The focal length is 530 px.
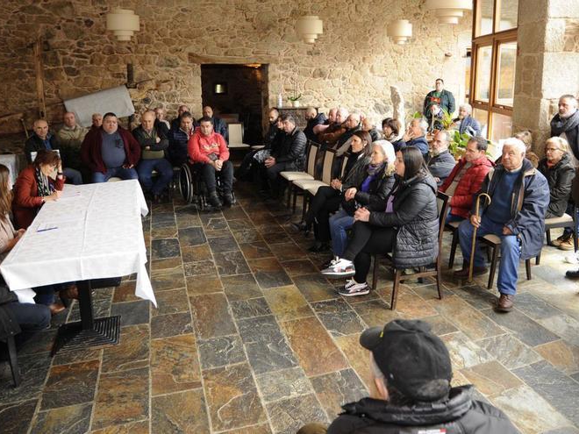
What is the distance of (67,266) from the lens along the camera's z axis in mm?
2914

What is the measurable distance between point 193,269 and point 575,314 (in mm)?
3053

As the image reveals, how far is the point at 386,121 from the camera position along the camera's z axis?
18.5 ft

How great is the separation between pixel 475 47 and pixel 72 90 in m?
6.47

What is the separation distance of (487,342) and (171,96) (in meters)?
7.58

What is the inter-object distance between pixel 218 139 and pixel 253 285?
326 cm

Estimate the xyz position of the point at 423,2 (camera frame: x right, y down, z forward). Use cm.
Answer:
(258, -415, 1006)

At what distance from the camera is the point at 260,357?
3.18m

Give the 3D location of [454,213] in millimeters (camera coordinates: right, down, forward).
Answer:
(1440, -30, 4521)

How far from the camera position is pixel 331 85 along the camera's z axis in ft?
33.1

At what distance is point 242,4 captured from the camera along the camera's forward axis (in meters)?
9.33

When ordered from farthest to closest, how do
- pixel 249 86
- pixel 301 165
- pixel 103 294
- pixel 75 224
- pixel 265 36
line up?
pixel 249 86 > pixel 265 36 > pixel 301 165 > pixel 103 294 > pixel 75 224

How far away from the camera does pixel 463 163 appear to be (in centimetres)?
473

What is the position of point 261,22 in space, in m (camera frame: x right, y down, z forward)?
(-0.49, -3.48, 9.48)

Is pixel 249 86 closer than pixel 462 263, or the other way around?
pixel 462 263

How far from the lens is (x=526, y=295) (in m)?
3.89

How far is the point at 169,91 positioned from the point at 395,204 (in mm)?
6640

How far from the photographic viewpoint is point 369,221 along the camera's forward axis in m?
3.86

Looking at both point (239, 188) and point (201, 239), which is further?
point (239, 188)

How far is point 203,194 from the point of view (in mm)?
6925

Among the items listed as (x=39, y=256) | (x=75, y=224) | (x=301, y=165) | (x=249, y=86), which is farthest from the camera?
(x=249, y=86)

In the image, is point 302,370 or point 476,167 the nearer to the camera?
point 302,370

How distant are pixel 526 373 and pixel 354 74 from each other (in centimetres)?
813
